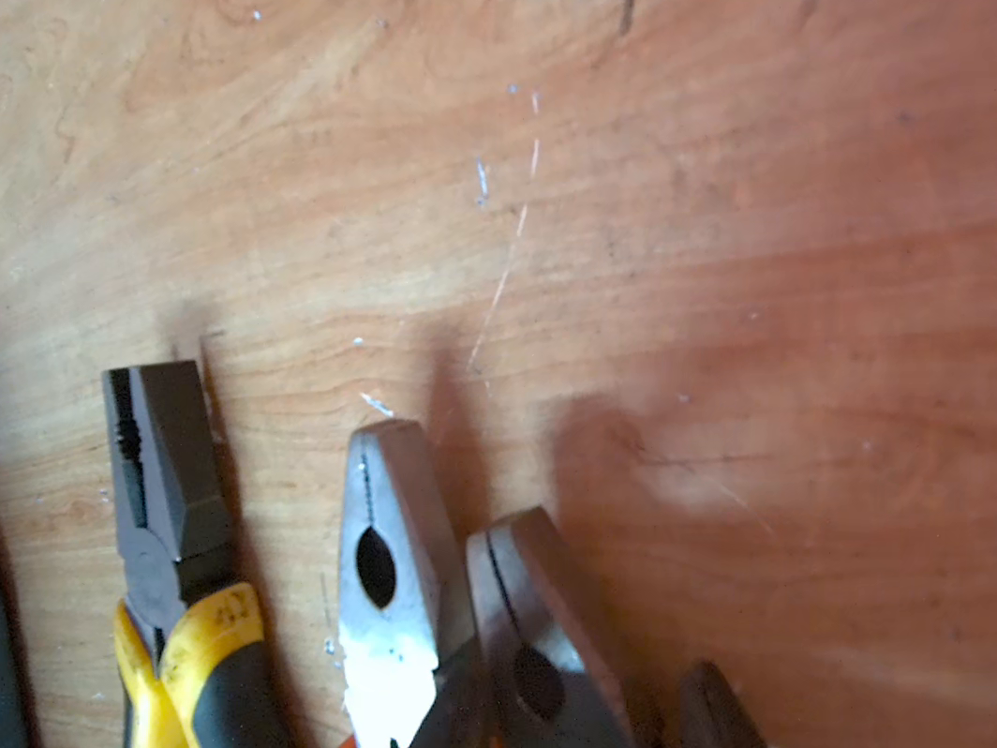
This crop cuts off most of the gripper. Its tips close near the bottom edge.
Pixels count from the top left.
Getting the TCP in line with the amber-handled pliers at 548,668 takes 0.2 in to the left and 0.3 in up.
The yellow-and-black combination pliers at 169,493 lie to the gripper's left.
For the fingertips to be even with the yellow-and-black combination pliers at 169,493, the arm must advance 1.8 in.
